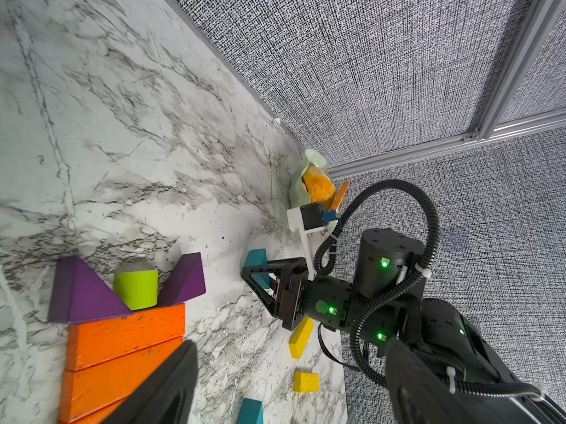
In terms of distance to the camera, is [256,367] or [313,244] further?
[256,367]

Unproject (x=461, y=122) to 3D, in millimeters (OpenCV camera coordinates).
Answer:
(477, -225, 631)

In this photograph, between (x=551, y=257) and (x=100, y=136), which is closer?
(x=100, y=136)

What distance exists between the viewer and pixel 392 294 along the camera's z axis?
0.230 meters

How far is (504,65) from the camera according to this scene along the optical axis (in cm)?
46.8

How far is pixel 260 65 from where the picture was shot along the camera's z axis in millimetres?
443

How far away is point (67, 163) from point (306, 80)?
1.390 ft

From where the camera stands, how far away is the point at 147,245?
227mm

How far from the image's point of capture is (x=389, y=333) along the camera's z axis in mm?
241

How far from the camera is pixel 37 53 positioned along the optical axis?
0.176 metres

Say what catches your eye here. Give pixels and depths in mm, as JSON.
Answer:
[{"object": "lime-green stub", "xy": [135, 284], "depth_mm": 199}]

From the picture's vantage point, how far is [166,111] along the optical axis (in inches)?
10.52

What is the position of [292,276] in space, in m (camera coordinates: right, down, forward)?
(0.012, 0.070, 0.271)

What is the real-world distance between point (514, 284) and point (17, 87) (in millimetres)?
896

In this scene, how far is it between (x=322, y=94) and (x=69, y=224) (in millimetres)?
490

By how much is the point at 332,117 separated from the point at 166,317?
0.539 m

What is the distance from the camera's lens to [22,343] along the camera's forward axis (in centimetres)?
14.9

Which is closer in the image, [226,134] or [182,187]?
[182,187]
